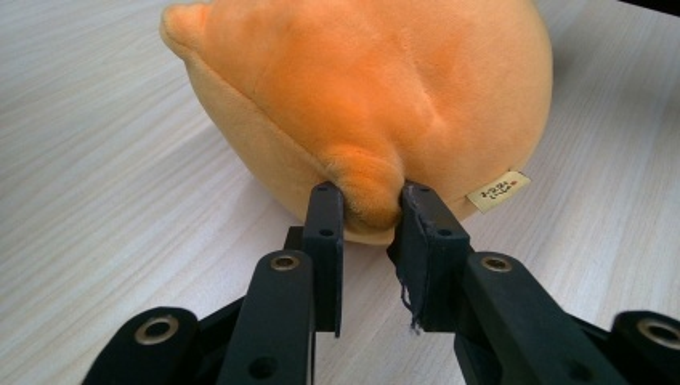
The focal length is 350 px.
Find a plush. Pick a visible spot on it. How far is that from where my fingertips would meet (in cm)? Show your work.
Where the fingertips would meet: pixel (369, 215), depth ≈ 11.4 cm
Plush: pixel (364, 93), depth ≈ 8.8 cm
Ahead = object depth - fingertip depth = 8.8 - 11.4 = -2.6 cm
Right of the fingertips ≈ -0.3 cm
Down from the fingertips ≈ -3.3 cm
Straight-line distance = √(ahead² + right² + down²) = √((-2.6)² + (-0.3)² + (-3.3)²) = 4.2 cm
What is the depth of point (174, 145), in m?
0.199
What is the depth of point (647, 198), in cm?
18.2
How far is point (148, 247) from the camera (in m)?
0.159
